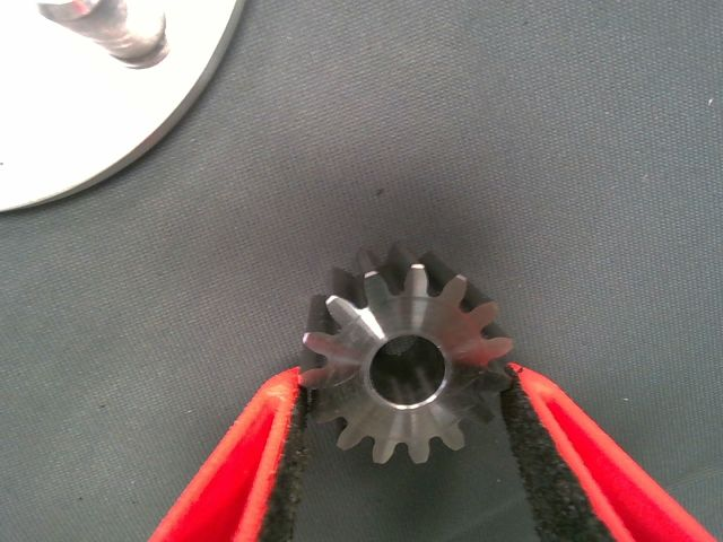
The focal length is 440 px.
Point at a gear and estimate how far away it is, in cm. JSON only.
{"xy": [408, 356], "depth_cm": 9.1}
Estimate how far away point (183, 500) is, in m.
0.062
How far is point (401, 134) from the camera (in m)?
0.098
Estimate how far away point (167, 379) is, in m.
0.106
